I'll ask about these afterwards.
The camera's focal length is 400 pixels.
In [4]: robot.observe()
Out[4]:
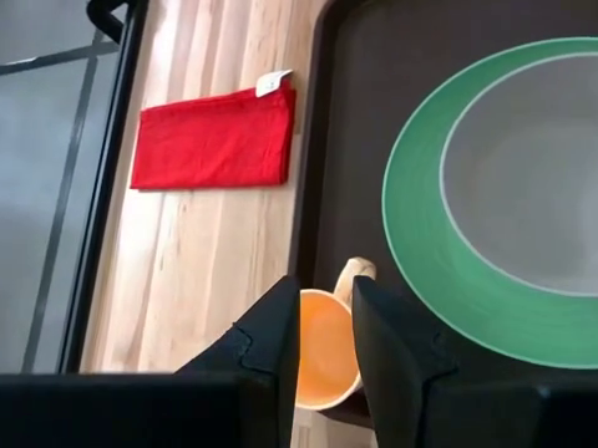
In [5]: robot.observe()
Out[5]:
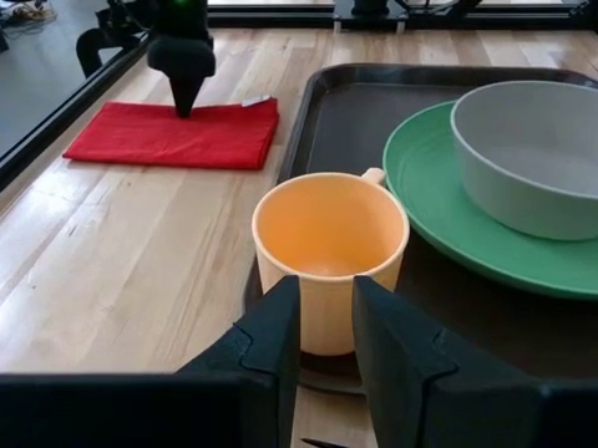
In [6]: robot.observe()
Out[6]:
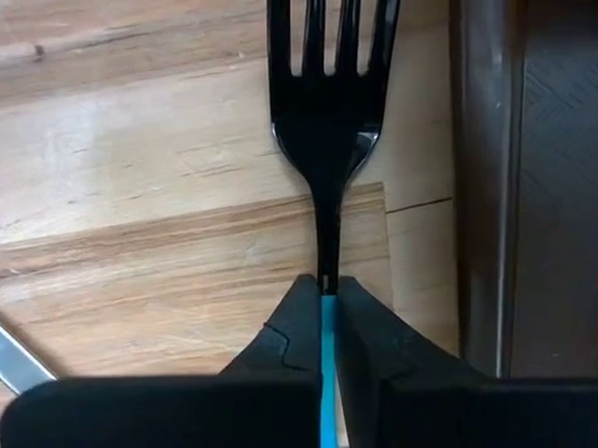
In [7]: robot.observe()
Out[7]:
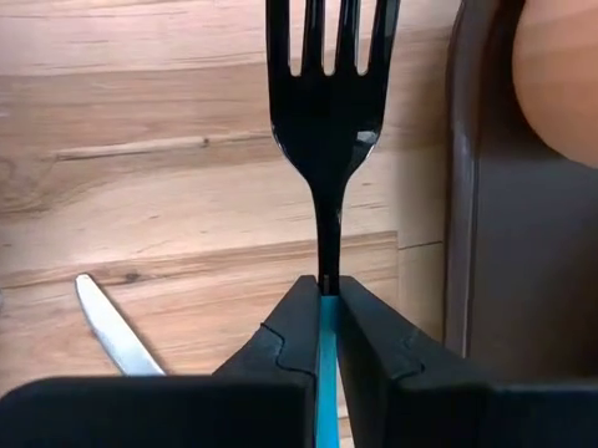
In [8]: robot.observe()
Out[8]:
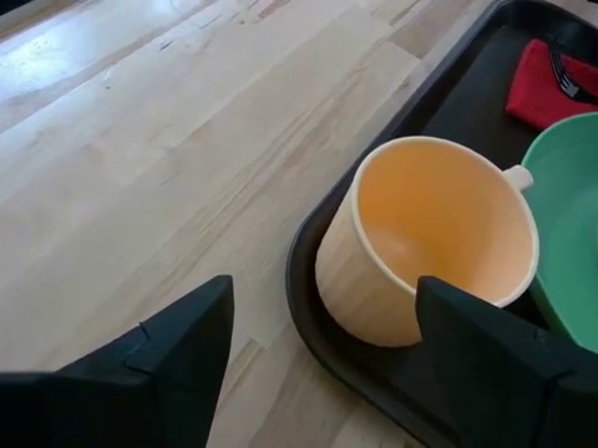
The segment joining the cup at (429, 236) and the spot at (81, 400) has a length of 0.224 m.
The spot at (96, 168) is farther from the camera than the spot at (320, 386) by 0.040 m.
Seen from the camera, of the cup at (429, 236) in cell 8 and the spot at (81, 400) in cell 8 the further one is the cup at (429, 236) in cell 8.
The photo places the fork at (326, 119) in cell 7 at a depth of 0.087 m.
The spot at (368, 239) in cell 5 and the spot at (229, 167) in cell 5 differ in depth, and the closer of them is the spot at (368, 239) in cell 5.
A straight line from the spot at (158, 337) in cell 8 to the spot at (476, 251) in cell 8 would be 0.183 m long.
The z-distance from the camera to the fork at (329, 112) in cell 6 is 0.083 m.
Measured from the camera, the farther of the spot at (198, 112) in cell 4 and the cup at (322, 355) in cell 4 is the spot at (198, 112) in cell 4.
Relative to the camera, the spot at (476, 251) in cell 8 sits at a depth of 0.210 m.
